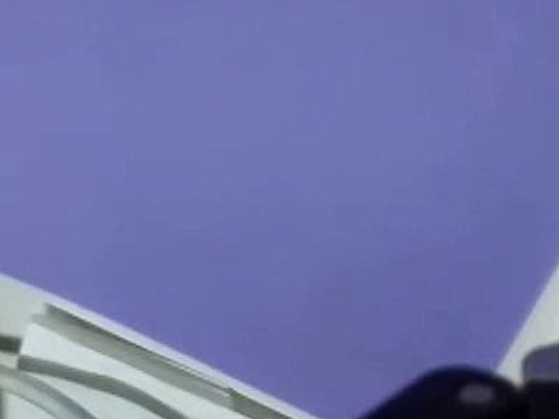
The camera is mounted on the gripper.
Measured point to point, pixel [421, 199] and the flat lavender-purple rectangular placemat at [255, 16] are 77 millimeters apart.
The camera is separated from the flat lavender-purple rectangular placemat at [255, 16] by 322 millimeters.
The distance between the lens and pixel [454, 143] is 318 millimeters.
The camera's distance to pixel [421, 199] comes out to 331 millimeters.
In camera coordinates, pixel [380, 183] has a depth of 334 millimeters.
Checking pixel [192, 366] against pixel [537, 53], the one with less depth is pixel [537, 53].
Checking pixel [418, 6] against pixel [457, 412], the farther from the camera turns out to be pixel [418, 6].
